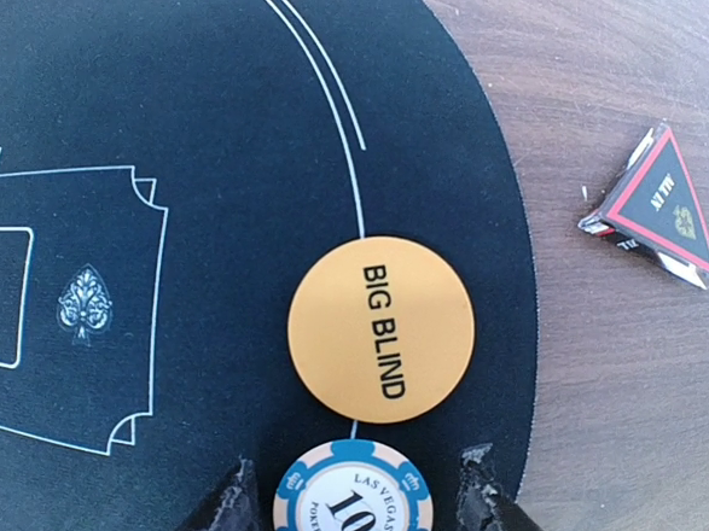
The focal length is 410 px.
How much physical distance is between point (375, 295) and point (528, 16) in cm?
13.5

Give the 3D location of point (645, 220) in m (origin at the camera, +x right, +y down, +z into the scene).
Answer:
(0.097, -0.015, 0.112)

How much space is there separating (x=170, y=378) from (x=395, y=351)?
0.060 metres

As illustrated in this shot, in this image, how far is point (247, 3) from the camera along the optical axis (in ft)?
0.416

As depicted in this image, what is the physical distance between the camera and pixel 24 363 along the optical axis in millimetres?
96

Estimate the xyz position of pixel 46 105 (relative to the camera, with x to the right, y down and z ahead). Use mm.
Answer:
(-113, -59, 113)

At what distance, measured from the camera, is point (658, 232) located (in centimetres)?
11.2

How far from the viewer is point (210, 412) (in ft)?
0.325

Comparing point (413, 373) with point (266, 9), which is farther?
point (266, 9)

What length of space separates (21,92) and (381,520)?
0.190m

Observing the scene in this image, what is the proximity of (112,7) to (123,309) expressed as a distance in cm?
12.4

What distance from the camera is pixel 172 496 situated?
3.66 inches

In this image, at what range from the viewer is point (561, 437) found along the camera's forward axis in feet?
0.348

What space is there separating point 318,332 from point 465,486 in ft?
0.174

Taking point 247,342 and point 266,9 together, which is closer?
point 247,342

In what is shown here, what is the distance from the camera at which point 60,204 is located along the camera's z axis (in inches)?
4.20

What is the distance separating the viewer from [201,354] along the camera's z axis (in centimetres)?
10.2

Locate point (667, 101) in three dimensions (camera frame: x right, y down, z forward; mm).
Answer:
(142, -74, 138)

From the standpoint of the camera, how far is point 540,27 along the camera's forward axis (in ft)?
0.453

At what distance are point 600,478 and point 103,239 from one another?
172 millimetres
